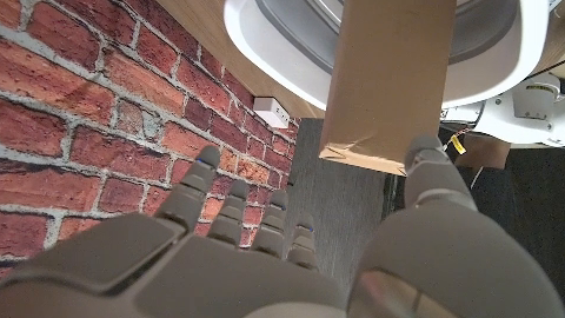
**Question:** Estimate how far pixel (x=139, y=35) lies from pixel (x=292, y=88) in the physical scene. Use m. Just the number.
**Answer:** 0.372

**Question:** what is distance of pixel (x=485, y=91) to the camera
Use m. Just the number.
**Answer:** 0.243

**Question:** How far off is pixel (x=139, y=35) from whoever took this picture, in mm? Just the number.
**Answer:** 538

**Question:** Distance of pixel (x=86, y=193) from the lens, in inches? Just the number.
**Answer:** 18.1

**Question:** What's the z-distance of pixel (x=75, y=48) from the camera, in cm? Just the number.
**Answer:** 45.2

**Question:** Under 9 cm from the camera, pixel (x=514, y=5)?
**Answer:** No

